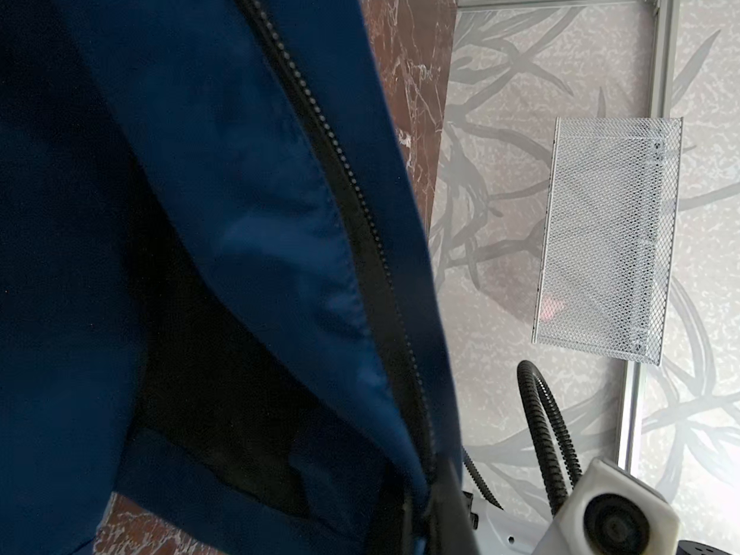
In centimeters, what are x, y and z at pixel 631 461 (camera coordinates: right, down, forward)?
(43.5, 28.4, 64.0)

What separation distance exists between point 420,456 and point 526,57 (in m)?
0.822

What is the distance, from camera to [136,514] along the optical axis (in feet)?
0.777

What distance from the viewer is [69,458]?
0.164 m

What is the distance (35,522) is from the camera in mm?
161

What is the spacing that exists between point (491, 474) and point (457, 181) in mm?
521

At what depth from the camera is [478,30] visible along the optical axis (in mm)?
756

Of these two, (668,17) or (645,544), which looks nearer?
(645,544)

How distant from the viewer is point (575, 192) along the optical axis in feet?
2.064

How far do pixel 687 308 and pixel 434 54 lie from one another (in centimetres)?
57.7

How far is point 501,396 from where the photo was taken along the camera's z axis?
2.427 feet

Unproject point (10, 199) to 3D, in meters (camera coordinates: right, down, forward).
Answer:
(-0.106, -0.022, 0.130)

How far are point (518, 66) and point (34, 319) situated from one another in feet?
2.657

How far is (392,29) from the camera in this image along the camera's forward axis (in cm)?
45.8

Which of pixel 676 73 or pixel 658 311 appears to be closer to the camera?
pixel 658 311

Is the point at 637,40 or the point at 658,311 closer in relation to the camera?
the point at 658,311

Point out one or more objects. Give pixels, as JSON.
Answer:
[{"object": "white mesh basket", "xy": [607, 240]}, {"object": "dark zipper teeth", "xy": [336, 154]}]

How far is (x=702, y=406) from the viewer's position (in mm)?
616
